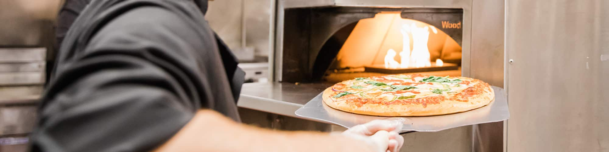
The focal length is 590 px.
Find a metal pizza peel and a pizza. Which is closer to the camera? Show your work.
Metal pizza peel: at (411, 122), depth ≈ 110.5 cm
Pizza: at (408, 95), depth ≈ 130.3 cm
Compare the depths: 110.5 < 130.3
Answer: metal pizza peel
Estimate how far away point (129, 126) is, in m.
0.514
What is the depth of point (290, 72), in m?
1.764
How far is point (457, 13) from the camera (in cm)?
152.0
